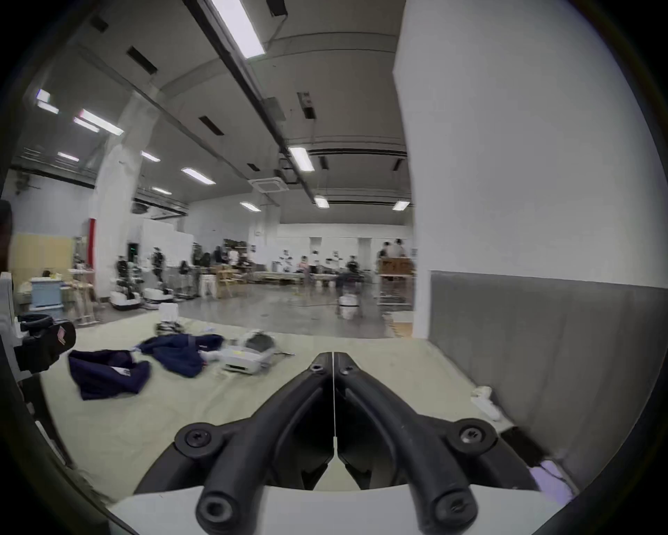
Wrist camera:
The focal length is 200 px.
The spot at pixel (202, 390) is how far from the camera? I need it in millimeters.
approximately 447 mm
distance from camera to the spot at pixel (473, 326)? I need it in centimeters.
approximately 48.2 cm
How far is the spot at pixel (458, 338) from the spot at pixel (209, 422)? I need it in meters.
approximately 0.776 m
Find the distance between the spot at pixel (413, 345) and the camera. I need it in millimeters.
approximately 890 mm
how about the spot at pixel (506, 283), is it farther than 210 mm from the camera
yes
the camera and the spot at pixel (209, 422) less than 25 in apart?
yes
